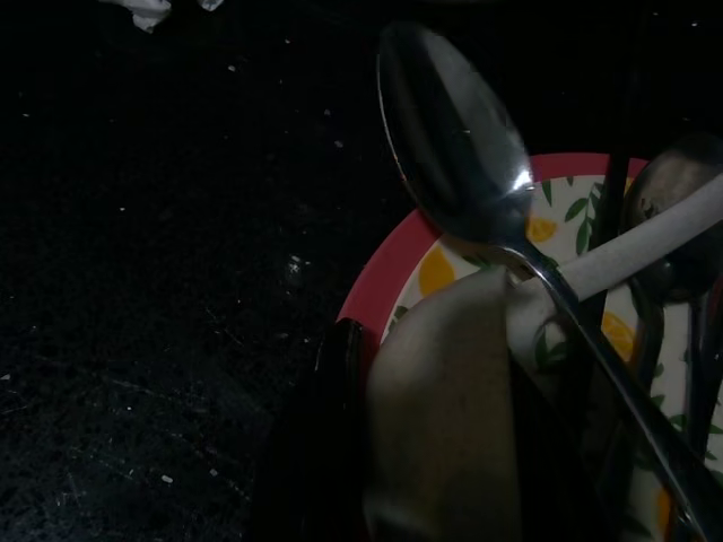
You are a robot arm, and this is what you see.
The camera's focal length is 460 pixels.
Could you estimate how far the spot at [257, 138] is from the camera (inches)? 6.8
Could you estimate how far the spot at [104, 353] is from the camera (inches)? 5.1
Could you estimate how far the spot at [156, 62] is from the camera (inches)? 7.1
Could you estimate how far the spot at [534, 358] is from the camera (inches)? 4.9
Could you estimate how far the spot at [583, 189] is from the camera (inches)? 6.7
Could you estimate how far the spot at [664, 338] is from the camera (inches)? 5.5
